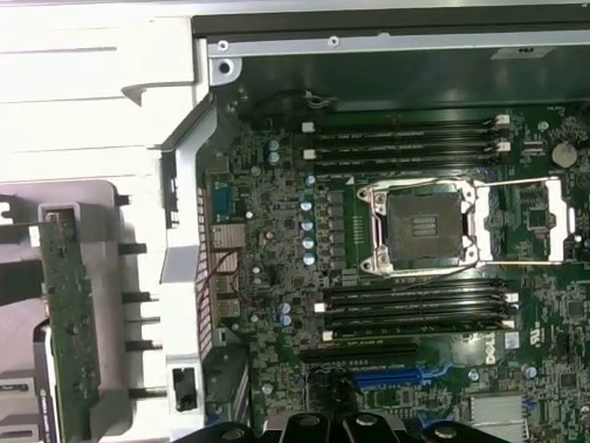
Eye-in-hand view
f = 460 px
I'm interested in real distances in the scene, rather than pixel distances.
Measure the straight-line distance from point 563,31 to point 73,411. 36.4 centimeters
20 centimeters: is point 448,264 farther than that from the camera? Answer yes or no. Yes
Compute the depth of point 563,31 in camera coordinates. 21.2 centimeters
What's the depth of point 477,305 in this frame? 35.3 centimeters
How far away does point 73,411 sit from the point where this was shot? 30.9 centimeters
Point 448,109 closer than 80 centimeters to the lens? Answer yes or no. Yes
